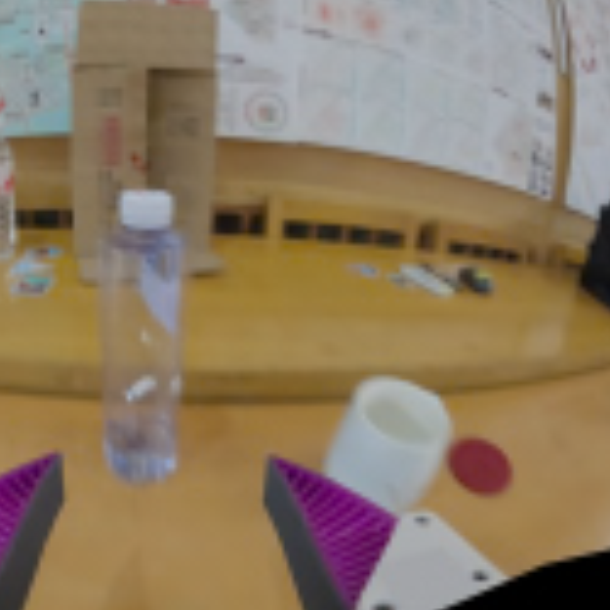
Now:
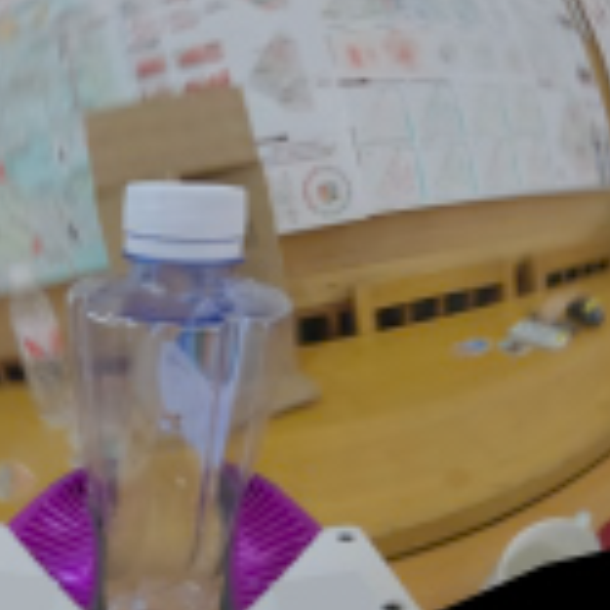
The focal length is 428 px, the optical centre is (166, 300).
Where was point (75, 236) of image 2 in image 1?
[37, 102]
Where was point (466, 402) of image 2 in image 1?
[345, 303]
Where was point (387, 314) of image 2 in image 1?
[295, 227]
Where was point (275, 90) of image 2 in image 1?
[245, 20]
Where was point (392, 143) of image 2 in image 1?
[335, 90]
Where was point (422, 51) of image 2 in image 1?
[388, 25]
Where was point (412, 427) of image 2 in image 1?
[296, 307]
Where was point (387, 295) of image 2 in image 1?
[298, 211]
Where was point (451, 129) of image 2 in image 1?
[392, 94]
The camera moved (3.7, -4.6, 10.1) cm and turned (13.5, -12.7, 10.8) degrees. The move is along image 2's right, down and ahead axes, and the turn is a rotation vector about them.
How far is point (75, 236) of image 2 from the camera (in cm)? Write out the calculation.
Same point in image 1: (37, 102)
Lens distortion: too large to triangulate
Depth by eye ≈ 76.0 cm
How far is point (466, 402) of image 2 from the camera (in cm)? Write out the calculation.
Same point in image 1: (345, 303)
Lens distortion: too large to triangulate
Depth by eye ≈ 38.3 cm
